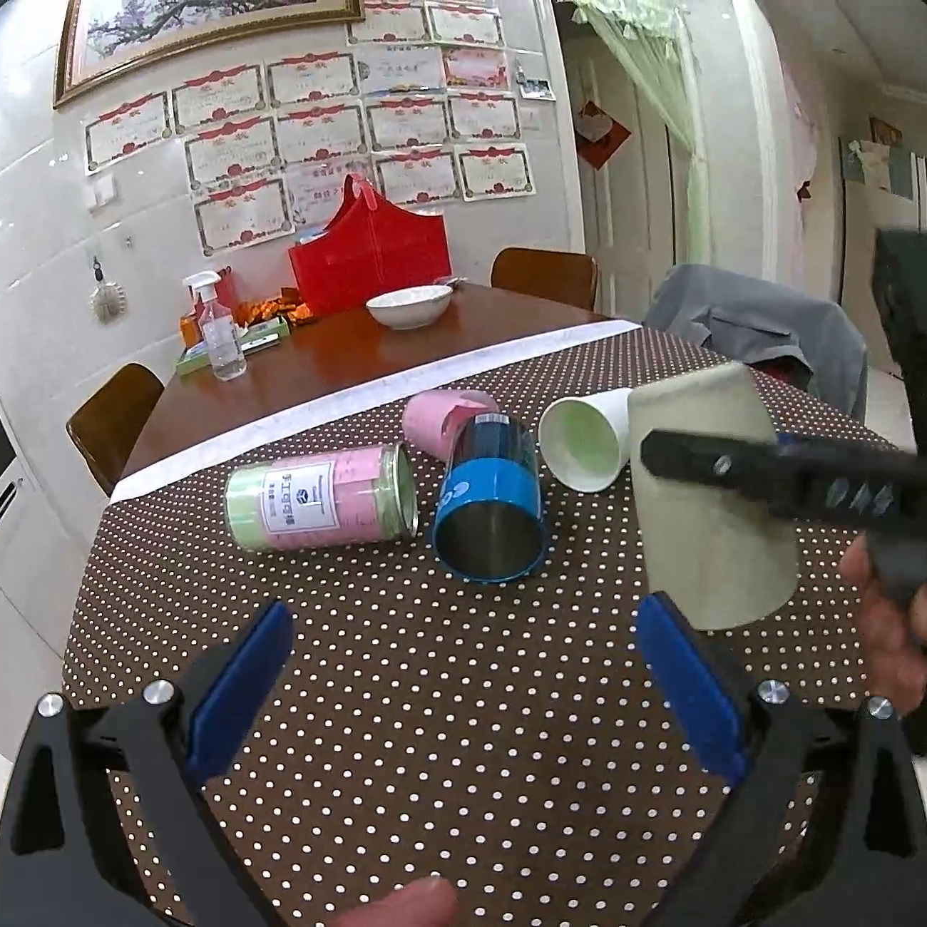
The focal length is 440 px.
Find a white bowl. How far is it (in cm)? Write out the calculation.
Pixel: (408, 306)
Edge pixels: (371, 315), (450, 302)
Apparent size = √((450 - 371)² + (315 - 302)²) = 80 px
Real size ≈ 15.1 cm
Depth = focal length × real size / apparent size = 440 × 15.1 / 80 = 83.0 cm
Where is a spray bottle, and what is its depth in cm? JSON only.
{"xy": [220, 335], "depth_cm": 71.0}
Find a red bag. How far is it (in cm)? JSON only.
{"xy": [370, 260], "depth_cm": 103.4}
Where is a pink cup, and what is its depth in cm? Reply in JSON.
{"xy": [441, 421], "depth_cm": 35.0}
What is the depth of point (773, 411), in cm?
39.6
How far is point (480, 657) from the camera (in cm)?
23.1
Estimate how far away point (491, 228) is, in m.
1.34
